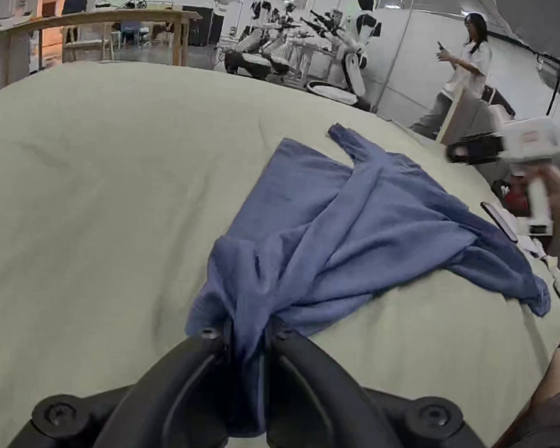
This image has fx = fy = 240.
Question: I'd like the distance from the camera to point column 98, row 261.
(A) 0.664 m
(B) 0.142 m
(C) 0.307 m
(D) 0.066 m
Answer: B

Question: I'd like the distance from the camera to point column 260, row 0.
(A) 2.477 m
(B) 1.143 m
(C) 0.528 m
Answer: A

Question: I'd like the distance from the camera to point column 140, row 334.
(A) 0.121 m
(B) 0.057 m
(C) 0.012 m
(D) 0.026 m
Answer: A

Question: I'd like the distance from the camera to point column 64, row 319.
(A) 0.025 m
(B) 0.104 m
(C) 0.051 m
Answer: B

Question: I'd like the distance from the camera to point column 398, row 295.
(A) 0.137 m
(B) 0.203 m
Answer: B

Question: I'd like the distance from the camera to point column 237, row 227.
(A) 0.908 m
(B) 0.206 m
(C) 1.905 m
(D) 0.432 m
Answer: B

